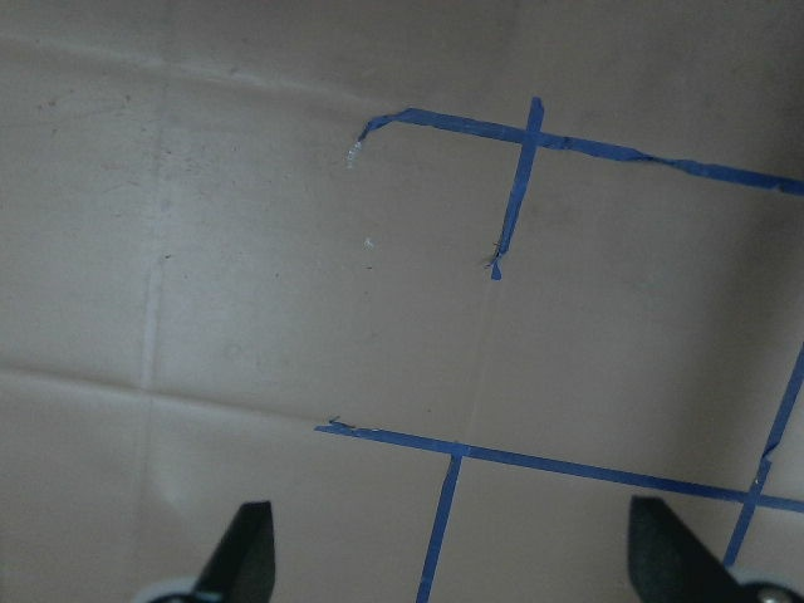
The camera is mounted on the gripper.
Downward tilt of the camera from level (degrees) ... 76
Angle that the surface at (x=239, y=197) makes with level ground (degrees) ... 0
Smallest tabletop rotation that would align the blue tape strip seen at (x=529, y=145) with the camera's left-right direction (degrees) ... 78
